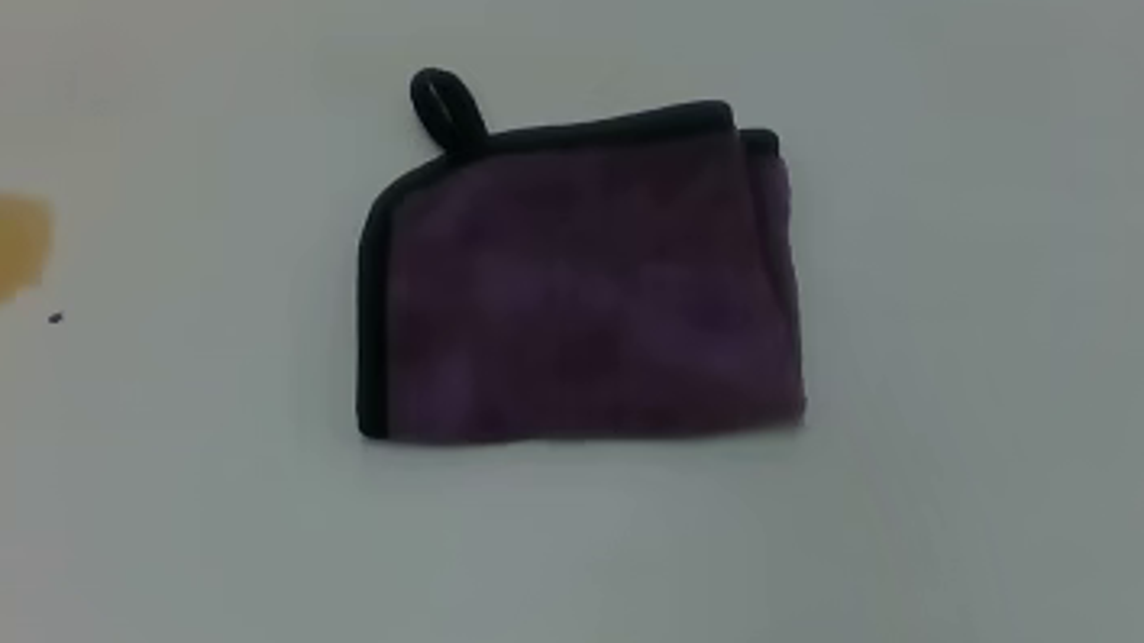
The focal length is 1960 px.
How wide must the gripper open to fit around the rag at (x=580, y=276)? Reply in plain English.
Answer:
Looks like 13 centimetres.
